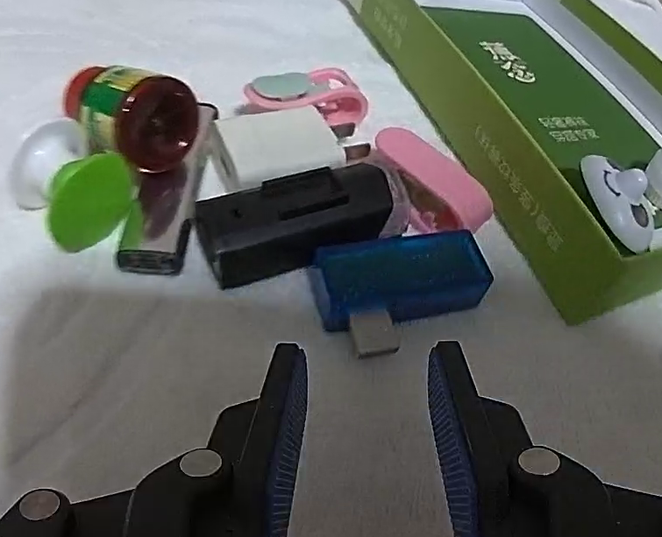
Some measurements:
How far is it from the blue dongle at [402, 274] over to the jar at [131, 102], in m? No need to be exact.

About 0.10 m

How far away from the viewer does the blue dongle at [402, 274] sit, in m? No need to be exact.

About 0.16 m

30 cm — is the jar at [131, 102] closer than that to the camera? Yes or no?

Yes

